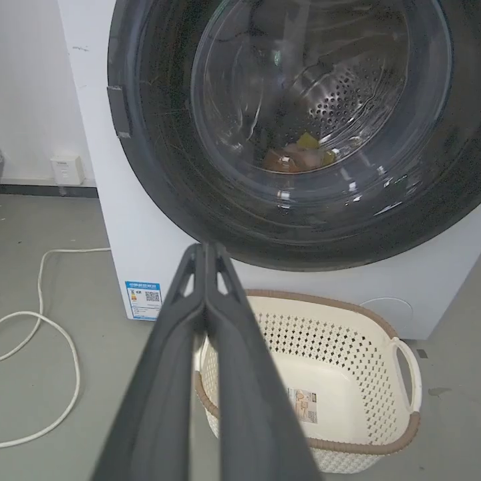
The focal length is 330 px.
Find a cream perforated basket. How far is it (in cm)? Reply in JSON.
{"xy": [333, 343], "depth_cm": 59.8}
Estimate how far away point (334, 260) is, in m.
0.481
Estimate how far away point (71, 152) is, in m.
1.103
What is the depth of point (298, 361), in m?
0.628
